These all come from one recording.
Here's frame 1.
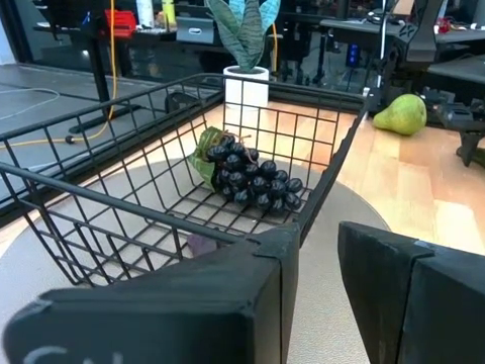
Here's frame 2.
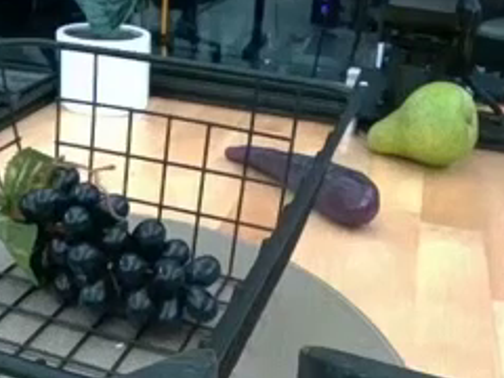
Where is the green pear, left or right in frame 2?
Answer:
right
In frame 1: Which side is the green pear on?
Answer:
right
